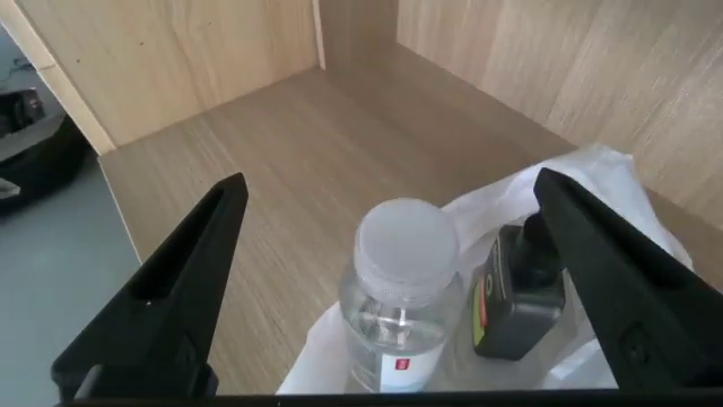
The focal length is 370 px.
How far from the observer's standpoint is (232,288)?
296mm

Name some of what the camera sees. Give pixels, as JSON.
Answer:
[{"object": "clear bottle", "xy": [401, 295]}]

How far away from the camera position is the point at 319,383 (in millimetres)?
234

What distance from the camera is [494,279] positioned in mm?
247

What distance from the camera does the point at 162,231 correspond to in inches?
13.31
